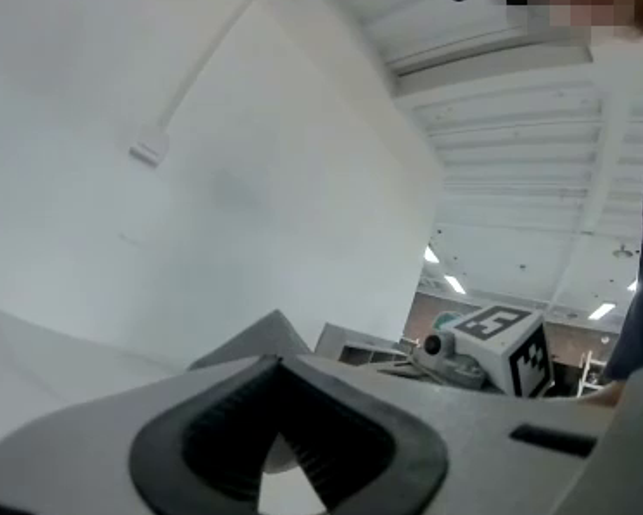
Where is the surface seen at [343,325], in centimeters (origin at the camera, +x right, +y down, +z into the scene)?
(11.3, 34.6, 132.0)

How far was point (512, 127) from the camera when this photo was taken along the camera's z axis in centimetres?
141.5

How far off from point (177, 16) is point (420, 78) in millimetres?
1298

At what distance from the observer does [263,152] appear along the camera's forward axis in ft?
2.758

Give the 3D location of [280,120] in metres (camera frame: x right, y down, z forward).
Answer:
(-0.139, -0.505, 0.866)

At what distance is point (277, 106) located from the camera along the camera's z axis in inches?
33.29

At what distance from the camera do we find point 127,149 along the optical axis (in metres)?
0.534

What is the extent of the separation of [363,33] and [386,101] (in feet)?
1.300

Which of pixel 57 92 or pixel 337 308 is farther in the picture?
pixel 337 308

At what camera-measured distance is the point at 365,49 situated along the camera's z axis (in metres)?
1.147

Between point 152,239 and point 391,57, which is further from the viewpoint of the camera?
point 391,57

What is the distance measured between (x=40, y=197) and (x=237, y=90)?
0.669 metres

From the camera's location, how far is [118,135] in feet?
1.671

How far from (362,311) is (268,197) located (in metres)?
0.840

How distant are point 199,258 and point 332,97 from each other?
0.883 meters

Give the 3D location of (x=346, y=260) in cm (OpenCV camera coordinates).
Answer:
(12.0, 1.3, 124.9)

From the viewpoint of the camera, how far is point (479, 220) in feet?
8.622

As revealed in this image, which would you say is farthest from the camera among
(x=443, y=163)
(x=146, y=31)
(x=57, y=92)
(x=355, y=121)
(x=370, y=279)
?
(x=443, y=163)

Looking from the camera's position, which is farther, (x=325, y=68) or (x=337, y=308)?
(x=337, y=308)

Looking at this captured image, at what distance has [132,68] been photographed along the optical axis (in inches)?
19.08

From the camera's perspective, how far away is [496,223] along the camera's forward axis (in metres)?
2.550

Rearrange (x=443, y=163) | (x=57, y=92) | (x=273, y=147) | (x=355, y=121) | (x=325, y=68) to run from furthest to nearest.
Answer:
(x=443, y=163) > (x=355, y=121) > (x=325, y=68) > (x=273, y=147) > (x=57, y=92)

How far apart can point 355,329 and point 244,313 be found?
707 millimetres
